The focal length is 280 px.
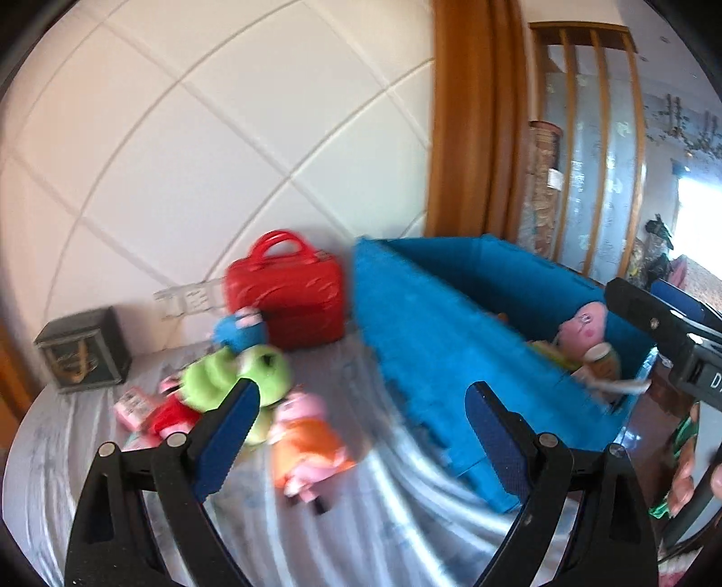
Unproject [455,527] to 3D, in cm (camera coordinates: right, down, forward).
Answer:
(14.7, 33.6, 30.0)

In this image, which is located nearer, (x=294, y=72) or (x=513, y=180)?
(x=294, y=72)

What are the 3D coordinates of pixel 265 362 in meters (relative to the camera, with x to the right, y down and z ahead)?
(-0.153, 0.095, 0.431)

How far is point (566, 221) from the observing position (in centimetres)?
113.7

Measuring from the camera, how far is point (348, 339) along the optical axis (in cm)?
74.2

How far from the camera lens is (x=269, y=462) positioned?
409mm

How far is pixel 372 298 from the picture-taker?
537 millimetres

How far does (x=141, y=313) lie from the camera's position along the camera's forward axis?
58.5 centimetres

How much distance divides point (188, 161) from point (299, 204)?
326 millimetres

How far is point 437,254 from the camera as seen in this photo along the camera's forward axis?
2.213 feet

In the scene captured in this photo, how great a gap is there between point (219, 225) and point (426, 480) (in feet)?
2.343

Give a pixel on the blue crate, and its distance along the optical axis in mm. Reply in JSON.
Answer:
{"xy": [451, 343], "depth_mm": 322}

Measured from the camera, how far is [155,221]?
52.6cm

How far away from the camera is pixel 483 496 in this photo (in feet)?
1.046

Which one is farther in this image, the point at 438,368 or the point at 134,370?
the point at 134,370

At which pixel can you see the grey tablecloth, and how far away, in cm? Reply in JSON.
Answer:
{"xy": [397, 533], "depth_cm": 30.5}

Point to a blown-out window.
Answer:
(697, 217)

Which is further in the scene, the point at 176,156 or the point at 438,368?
the point at 176,156

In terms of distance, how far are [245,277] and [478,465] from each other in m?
0.565

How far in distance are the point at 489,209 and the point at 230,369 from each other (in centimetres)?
94.2
